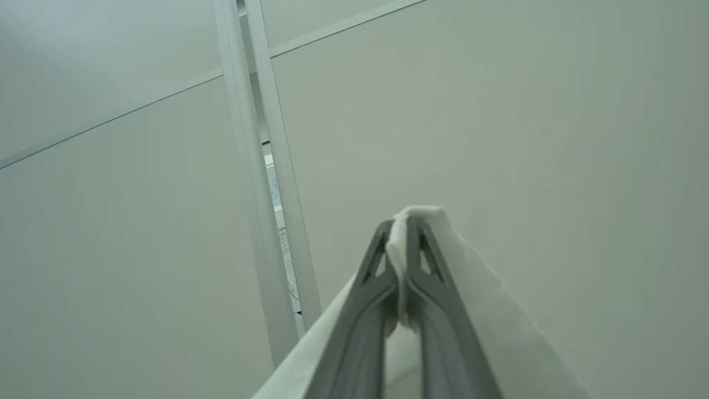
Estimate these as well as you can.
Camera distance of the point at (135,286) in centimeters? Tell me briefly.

Approximately 61 centimetres.

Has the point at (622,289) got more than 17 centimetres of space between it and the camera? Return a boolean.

true

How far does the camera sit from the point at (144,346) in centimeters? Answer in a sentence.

The camera is 59 centimetres from the point at (144,346).

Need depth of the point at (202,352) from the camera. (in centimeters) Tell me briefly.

Close to 56 centimetres.

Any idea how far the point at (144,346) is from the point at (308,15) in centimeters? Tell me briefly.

Around 59 centimetres.

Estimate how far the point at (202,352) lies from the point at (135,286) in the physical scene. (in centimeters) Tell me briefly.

Estimated: 17 centimetres.

